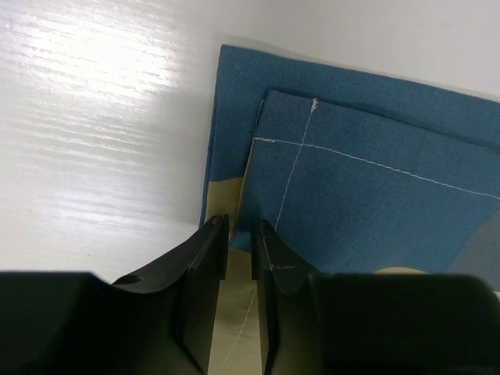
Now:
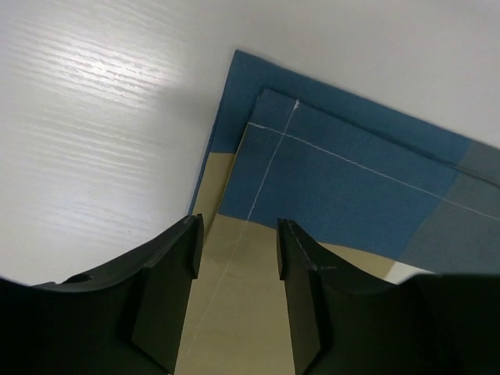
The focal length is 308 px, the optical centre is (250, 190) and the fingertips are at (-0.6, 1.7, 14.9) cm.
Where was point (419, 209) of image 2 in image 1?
[476, 216]
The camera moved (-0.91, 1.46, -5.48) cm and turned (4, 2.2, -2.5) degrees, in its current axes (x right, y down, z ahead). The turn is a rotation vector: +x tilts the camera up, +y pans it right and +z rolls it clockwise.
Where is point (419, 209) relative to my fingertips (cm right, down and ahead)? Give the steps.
Match in image 1: (476, 216)
Lens distortion: small
Without the rotation = (476, 216) rotated by (-4, -2.2, 2.5) degrees = (459, 246)
Disparity in x = 459 - 419 = 40 px
Pixels from centre = 459 - 250 = 209 px
Depth = (focal length * move right - pixels from centre * move ahead) / disparity = (308 * (-0.91) - 209 * (-5.48)) / 40 = (-280.28 - (-1145.32)) / 40 = 865.04 / 40 = 21.6 cm
Right of the camera = (x - centre x) * depth / focal length = (419 - 250) * 21.6 / 308 = 11.9 cm
Down from the camera = (y - centre y) * depth / focal length = (209 - 190) * 21.6 / 308 = 1.3 cm
From the fingertips = (right, down, depth) - fingertips = (11.9, 1.3, 21.6) - (-0.6, 1.7, 14.9) = (12.5, -0.4, 6.7) cm
Between the fingers? no
